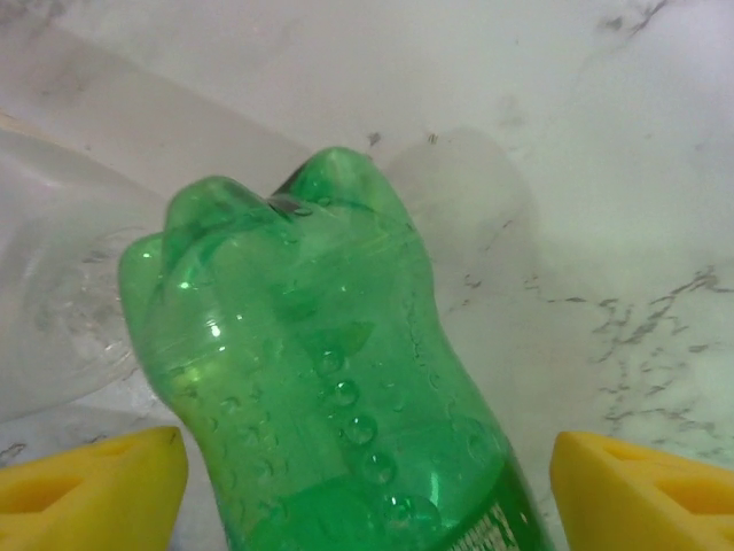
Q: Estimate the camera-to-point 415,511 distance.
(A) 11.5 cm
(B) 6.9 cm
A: B
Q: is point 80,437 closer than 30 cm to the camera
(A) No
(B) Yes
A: B
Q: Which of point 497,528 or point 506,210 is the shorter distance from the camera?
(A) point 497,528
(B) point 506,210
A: A
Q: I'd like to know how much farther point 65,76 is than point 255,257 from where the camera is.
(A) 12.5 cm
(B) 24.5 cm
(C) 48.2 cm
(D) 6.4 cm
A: D
